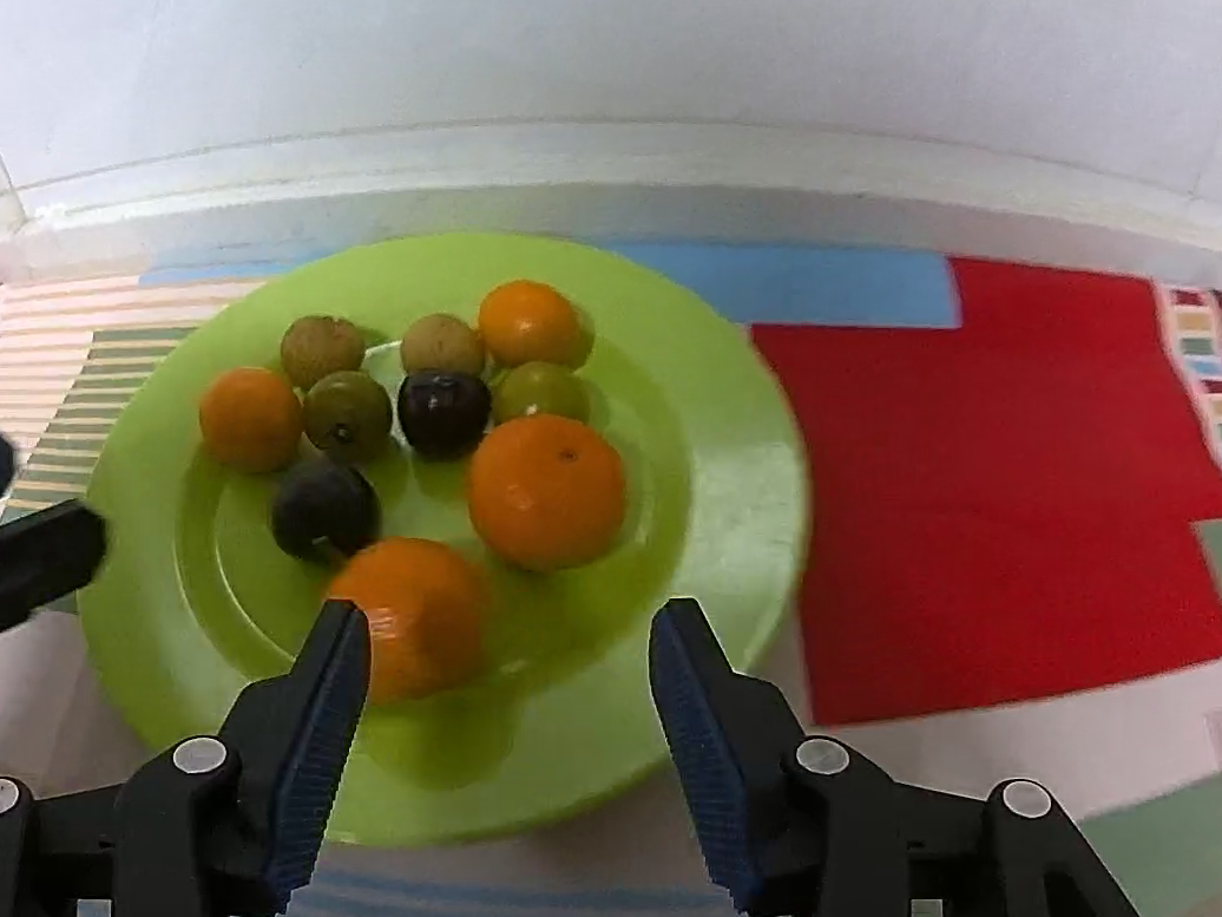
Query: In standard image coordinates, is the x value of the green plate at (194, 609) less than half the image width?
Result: Yes
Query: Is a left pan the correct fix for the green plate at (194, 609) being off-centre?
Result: Yes
